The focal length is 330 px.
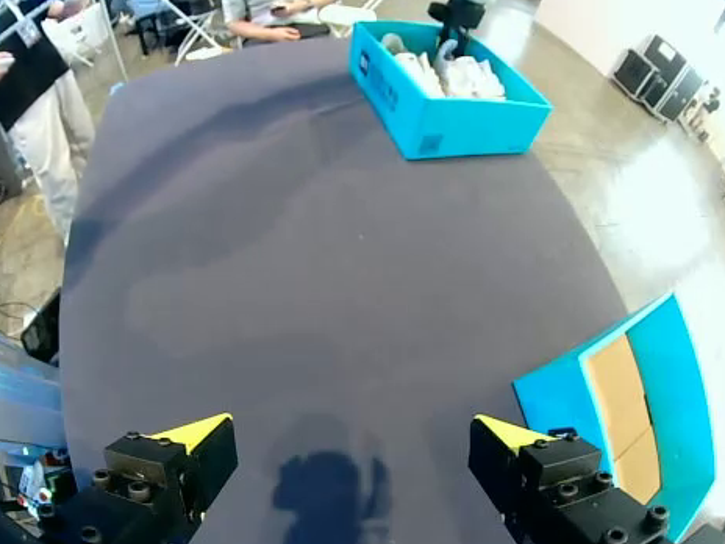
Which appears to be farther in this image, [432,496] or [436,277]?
[436,277]

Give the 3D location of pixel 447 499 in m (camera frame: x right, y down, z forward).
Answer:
(0.109, 0.278, 0.326)

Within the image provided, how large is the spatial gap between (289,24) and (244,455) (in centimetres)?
161.5

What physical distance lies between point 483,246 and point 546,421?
28.4 centimetres

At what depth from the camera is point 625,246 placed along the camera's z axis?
1713 mm

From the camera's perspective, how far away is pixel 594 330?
0.46 metres

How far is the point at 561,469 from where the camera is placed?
0.07 m

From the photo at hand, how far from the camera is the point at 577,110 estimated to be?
2.50 metres

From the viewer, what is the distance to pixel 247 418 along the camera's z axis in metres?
0.35

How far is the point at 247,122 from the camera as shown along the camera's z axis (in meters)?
0.58

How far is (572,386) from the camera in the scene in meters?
0.29

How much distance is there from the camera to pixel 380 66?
55.0cm

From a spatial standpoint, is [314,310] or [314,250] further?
[314,250]

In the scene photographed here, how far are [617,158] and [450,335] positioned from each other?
3122 millimetres

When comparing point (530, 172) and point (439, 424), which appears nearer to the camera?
point (439, 424)

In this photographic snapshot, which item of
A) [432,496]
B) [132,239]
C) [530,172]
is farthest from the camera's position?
[530,172]

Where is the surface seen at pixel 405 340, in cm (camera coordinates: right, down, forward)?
(5.6, 8.8, 41.8)

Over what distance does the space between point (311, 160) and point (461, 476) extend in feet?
1.76

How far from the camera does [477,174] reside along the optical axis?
581 mm

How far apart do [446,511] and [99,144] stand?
0.96m

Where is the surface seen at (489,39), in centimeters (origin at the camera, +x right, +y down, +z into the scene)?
(150.0, -278.3, 296.8)

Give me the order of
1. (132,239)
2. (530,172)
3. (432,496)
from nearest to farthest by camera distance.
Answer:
(432,496) < (132,239) < (530,172)

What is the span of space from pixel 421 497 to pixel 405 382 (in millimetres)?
151
